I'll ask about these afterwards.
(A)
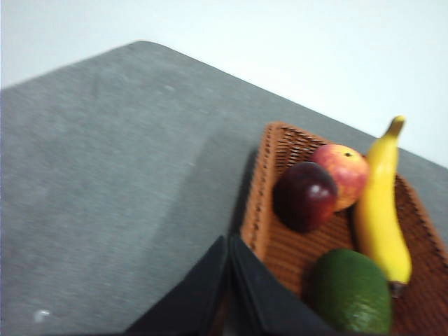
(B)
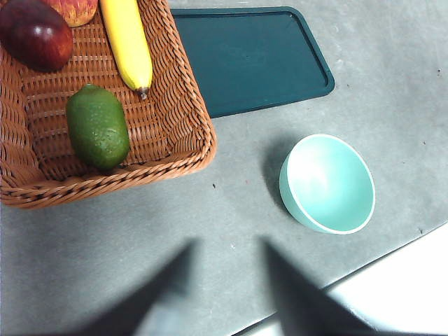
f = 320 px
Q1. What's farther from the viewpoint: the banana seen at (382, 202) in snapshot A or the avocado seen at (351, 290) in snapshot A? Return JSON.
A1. {"value": "banana"}

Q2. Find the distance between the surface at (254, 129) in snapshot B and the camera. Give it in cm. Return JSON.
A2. {"value_cm": 41.8}

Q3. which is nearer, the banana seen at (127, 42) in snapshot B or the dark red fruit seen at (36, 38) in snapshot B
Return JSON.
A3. {"value": "dark red fruit"}

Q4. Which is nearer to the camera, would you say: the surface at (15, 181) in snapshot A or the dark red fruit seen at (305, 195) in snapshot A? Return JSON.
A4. {"value": "surface at (15, 181) in snapshot A"}

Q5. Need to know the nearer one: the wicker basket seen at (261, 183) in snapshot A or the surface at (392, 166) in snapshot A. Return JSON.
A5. {"value": "wicker basket seen at (261, 183) in snapshot A"}

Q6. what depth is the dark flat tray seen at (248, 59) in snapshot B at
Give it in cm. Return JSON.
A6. {"value_cm": 45.2}

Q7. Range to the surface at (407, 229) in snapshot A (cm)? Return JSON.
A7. {"value_cm": 34.4}

